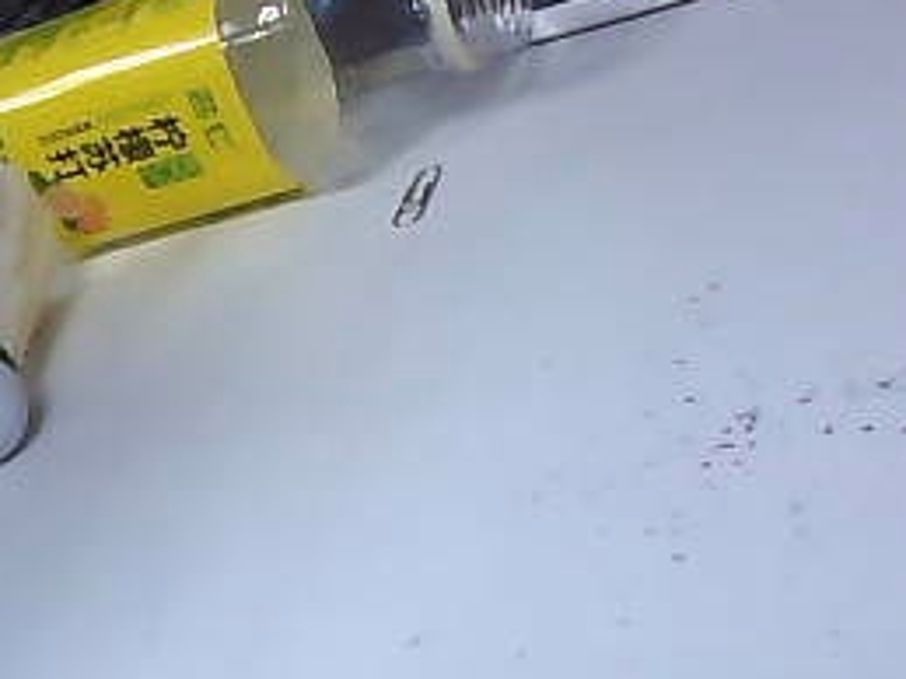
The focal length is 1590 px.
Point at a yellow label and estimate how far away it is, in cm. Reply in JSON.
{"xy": [113, 103], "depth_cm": 42.2}
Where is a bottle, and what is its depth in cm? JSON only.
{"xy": [246, 82], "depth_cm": 41.2}
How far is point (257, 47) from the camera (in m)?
0.414
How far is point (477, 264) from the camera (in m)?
0.362
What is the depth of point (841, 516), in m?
0.247
